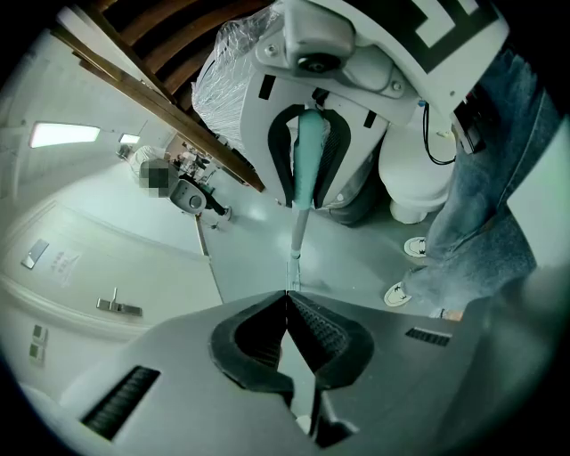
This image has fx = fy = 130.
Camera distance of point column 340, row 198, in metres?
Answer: approx. 0.709 m
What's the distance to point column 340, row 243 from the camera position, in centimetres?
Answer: approx. 98.5 cm
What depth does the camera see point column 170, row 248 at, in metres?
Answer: approx. 1.526 m
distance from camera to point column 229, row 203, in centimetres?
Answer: approx. 226.0 cm
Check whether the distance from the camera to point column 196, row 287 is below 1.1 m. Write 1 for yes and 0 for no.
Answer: 0
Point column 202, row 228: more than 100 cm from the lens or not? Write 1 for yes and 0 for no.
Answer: 1
